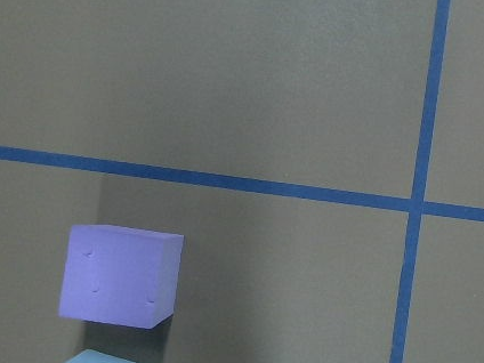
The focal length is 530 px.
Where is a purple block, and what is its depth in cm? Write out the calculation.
Position in the image: (120, 276)
Endpoints: (114, 324), (127, 229)
Apparent size = √((127 − 114)² + (324 − 229)²) = 96 px
Actual size ≈ 6.2 cm
Depth = focal length × actual size / apparent size = 530 × 6.2 / 96 = 34.2 cm
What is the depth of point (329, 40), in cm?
40.3
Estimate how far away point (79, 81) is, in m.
0.400
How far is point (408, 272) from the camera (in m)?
0.402
